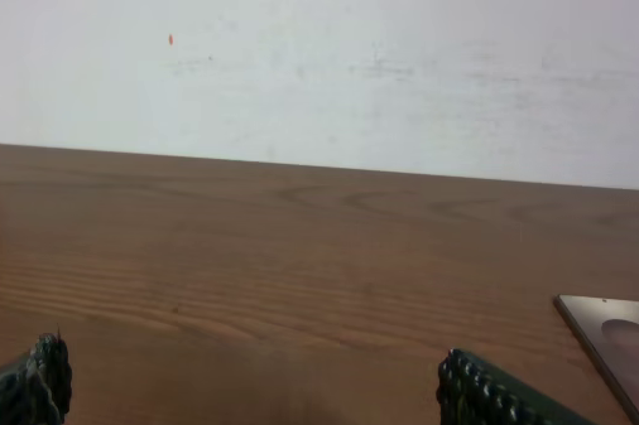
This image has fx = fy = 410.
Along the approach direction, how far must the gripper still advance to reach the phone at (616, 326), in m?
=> Roughly 0.192 m.
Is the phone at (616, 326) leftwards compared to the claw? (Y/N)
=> N.
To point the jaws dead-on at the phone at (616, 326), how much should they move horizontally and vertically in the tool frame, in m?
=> Right 0.290 m and down 0.145 m.
